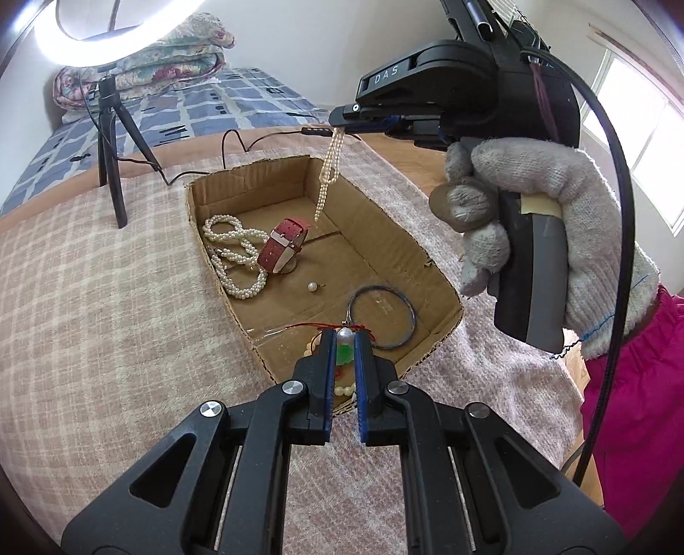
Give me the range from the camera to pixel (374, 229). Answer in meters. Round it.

0.28

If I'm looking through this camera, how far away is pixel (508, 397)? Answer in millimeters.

229

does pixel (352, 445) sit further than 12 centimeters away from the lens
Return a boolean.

True

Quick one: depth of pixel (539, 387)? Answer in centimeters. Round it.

24

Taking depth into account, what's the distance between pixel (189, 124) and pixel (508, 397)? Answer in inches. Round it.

31

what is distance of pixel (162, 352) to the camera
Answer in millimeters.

180

